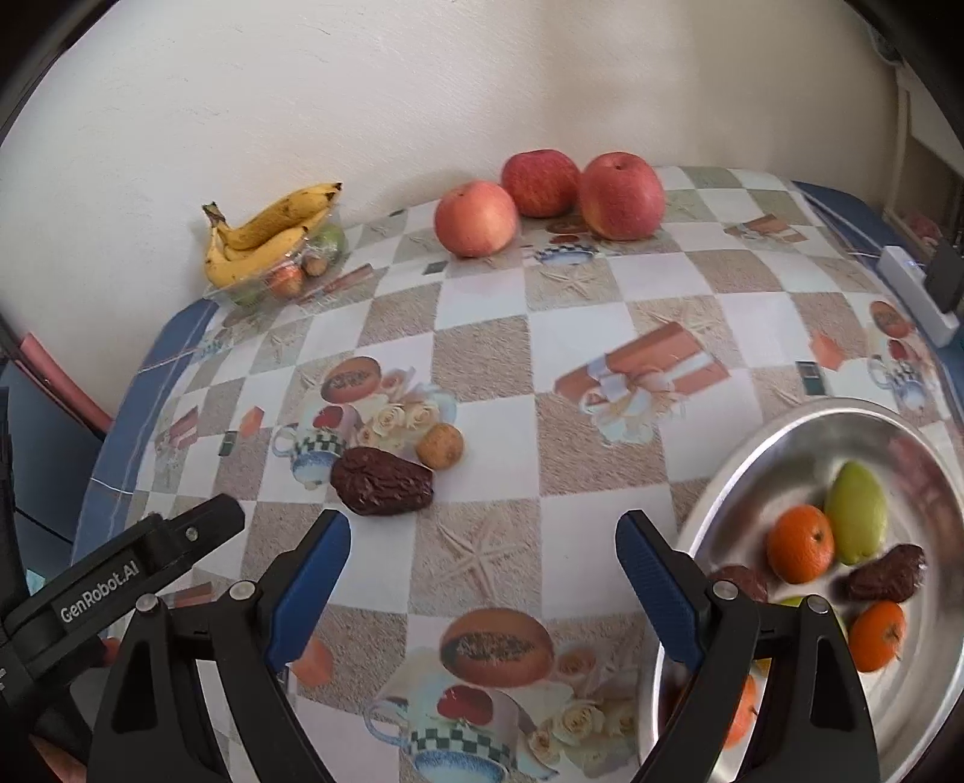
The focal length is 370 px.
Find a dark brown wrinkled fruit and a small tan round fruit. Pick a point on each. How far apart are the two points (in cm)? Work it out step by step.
Dark brown wrinkled fruit: at (369, 479), depth ~ 17.8 cm
Small tan round fruit: at (440, 450), depth ~ 18.7 cm
Gap across the image ~ 3.8 cm
Depth gap = 18.7 - 17.8 = 0.9 cm
Straight-line distance = sqrt(gap across the image**2 + depth gap**2) = sqrt(3.8**2 + 0.9**2) = 3.9 cm
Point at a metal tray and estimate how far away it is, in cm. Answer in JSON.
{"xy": [791, 461], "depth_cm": 13.4}
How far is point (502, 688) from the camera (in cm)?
13.2
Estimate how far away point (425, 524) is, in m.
0.19
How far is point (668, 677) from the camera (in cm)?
10.2
